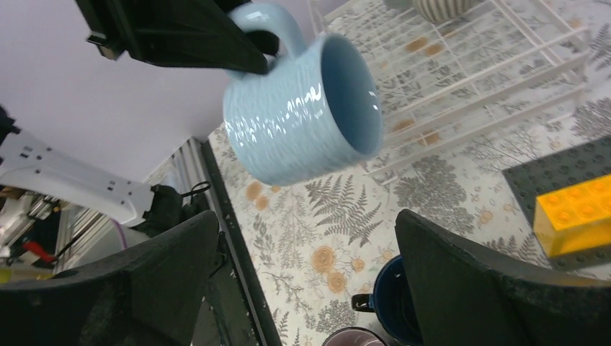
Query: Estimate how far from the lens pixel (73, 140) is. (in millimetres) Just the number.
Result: 707
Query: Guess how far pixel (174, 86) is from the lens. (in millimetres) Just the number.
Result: 725
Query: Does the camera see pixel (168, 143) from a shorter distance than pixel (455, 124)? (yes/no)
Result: no
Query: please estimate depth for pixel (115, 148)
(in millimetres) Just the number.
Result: 763
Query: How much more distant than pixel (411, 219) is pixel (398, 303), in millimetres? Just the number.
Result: 244
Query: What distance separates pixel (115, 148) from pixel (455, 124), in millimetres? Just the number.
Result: 757
